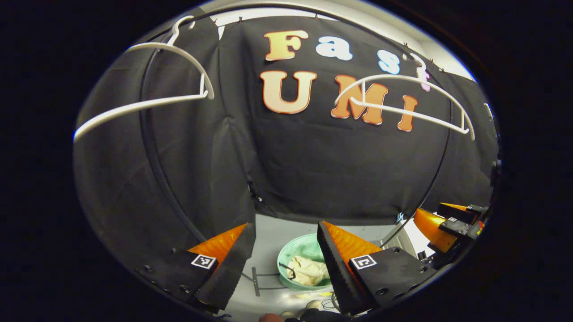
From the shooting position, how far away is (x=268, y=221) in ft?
4.507

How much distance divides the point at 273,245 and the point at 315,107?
4.328 feet

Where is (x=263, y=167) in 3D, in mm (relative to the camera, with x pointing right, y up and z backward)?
(-189, -41, -1163)

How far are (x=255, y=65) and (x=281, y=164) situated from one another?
32.77 inches

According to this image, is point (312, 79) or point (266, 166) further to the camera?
point (266, 166)

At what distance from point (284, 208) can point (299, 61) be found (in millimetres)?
1401

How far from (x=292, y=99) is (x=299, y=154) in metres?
0.423

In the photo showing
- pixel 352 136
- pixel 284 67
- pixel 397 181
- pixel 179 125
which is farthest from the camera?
pixel 397 181

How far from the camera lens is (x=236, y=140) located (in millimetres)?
981

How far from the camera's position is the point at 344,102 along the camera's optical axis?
0.771 meters

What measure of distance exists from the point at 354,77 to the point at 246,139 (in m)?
0.911

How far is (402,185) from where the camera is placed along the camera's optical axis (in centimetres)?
102.5

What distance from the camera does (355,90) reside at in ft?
2.358

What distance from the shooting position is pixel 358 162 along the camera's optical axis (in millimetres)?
968

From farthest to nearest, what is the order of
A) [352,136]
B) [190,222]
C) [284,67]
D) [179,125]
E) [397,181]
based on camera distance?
[397,181]
[352,136]
[284,67]
[190,222]
[179,125]

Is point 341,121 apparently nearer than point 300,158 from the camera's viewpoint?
Yes

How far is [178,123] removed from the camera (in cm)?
48.3

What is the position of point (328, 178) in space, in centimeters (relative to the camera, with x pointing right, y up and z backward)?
(32.6, -13.7, -107.4)

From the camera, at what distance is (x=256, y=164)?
1155 mm

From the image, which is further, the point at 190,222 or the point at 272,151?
the point at 272,151

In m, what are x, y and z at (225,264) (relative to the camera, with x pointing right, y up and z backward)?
(-0.045, -0.085, -0.072)

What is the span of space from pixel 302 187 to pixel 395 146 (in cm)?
85.7

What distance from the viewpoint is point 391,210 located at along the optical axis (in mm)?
1197
